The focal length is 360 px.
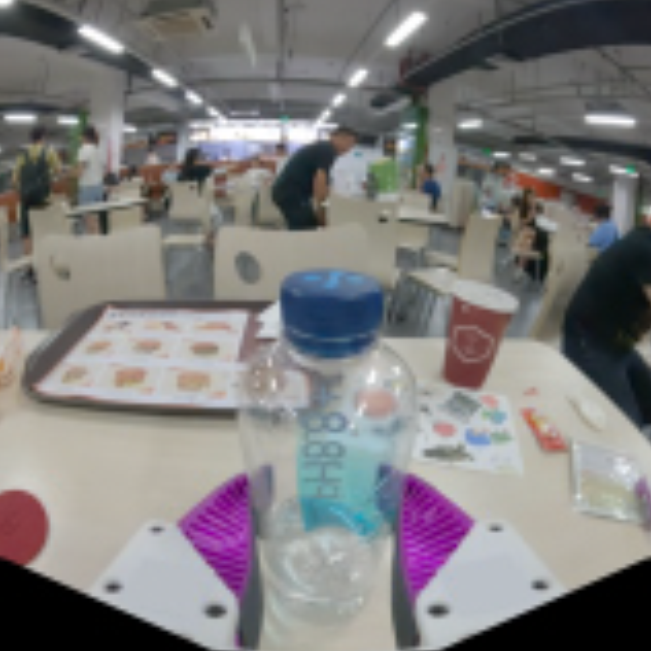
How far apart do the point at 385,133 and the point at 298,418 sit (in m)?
7.877

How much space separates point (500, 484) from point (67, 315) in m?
0.900

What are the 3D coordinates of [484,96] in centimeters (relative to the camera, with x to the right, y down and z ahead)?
(303.8, -444.4, 537.8)

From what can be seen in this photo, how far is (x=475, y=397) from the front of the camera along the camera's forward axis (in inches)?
16.77

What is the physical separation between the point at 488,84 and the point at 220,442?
7.026 m

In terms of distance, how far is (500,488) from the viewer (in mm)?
288

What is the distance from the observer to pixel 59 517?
0.668 feet

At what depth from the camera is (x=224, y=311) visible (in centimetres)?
58.6

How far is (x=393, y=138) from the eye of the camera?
6704 millimetres

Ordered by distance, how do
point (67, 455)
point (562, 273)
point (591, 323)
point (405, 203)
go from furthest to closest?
1. point (405, 203)
2. point (562, 273)
3. point (591, 323)
4. point (67, 455)

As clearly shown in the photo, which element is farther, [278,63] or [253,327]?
[278,63]

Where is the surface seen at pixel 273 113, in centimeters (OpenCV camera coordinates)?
(-110.1, -453.9, 667.4)

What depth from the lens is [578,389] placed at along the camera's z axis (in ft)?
1.477

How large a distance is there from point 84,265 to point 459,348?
785 mm

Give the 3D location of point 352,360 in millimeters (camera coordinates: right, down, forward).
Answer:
(7, 9, 93)

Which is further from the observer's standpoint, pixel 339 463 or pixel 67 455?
pixel 67 455

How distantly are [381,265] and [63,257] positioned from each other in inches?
56.82

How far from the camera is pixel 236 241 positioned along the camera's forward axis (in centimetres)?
69.5

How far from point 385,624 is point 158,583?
0.191m

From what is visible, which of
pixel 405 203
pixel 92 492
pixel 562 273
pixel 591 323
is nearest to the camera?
pixel 92 492

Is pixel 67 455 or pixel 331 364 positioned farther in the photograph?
pixel 67 455

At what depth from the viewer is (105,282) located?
703mm

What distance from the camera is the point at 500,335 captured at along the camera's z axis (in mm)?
406
